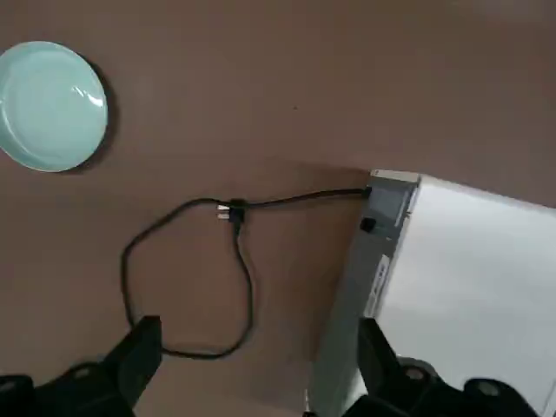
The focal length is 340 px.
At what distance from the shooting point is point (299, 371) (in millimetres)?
556

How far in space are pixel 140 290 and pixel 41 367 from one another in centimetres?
23.1

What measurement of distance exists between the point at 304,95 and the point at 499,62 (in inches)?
11.06

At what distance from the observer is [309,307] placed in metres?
0.54

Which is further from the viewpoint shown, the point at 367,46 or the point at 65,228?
the point at 65,228

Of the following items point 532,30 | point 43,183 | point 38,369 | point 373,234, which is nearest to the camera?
point 373,234

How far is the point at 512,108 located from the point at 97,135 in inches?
23.96

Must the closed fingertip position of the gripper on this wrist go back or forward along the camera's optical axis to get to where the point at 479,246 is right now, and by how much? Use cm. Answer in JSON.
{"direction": "forward", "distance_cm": 15.1}

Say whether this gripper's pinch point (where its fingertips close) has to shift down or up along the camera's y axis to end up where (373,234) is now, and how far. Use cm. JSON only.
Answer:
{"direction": "up", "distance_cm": 2.6}

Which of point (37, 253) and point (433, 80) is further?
point (37, 253)

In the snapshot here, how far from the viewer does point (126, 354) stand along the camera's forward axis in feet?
0.36

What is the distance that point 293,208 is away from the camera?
51.7cm

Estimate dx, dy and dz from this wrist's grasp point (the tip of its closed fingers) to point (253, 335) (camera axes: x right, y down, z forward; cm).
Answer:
(-3.5, 15.0, 39.4)

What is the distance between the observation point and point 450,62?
0.48 meters

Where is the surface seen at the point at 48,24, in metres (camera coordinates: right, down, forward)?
(-0.339, -0.277, 0.491)

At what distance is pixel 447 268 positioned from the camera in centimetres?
31.1

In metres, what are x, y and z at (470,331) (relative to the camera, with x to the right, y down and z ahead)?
(0.183, 0.113, 0.320)

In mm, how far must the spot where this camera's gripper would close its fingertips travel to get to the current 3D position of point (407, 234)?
200

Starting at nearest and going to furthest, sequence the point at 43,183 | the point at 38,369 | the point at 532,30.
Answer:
the point at 532,30 → the point at 43,183 → the point at 38,369

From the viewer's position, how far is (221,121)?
0.50m

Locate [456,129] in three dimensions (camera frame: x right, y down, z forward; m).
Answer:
(0.260, -0.122, 0.491)

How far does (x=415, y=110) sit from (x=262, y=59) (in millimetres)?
235

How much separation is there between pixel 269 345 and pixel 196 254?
0.628ft

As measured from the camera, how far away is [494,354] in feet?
1.06

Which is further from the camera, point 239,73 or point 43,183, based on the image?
point 43,183

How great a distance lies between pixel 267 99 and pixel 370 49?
0.16 metres

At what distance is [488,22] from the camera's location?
0.47 m
